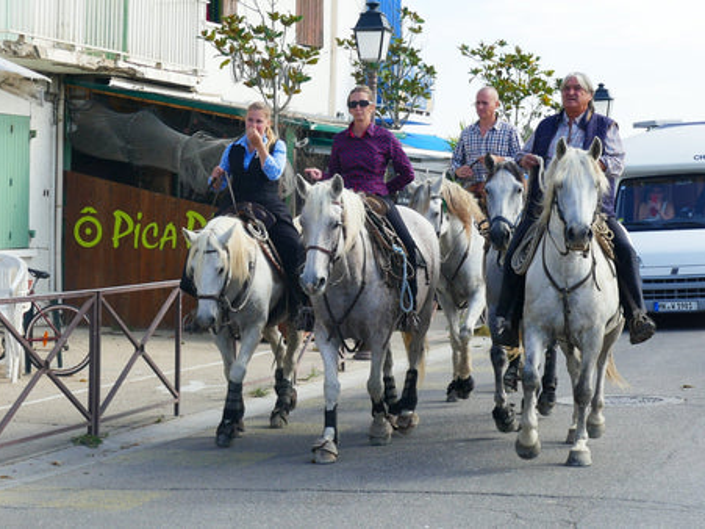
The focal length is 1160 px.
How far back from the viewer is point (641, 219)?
18.2 meters

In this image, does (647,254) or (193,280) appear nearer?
(193,280)

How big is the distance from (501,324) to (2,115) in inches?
405

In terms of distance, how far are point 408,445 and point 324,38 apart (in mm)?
17464

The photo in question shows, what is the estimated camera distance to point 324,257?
308 inches

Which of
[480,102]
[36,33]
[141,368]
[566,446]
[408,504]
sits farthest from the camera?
[36,33]

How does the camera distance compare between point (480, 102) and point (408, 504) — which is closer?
point (408, 504)

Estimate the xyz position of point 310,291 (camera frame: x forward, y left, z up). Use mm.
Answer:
(7679, 279, -181)

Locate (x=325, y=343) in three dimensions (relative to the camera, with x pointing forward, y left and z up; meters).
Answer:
(8.50, 0.19, -0.58)

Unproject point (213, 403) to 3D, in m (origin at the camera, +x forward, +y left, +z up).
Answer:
(11.03, 1.32, -1.32)

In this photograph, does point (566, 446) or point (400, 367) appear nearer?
point (566, 446)

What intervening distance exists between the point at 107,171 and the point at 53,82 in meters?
1.66

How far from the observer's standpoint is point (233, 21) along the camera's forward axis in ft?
52.9

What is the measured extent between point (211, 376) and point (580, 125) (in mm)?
5741

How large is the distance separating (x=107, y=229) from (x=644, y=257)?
804 cm

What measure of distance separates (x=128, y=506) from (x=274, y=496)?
0.87 meters

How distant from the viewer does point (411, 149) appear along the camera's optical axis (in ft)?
73.0

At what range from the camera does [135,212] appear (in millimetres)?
17253

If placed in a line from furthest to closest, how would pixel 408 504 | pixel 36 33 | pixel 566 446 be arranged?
pixel 36 33
pixel 566 446
pixel 408 504

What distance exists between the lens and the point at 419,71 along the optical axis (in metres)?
23.5

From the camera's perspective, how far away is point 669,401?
416 inches

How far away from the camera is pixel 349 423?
9885mm

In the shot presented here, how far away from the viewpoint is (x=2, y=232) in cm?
1641
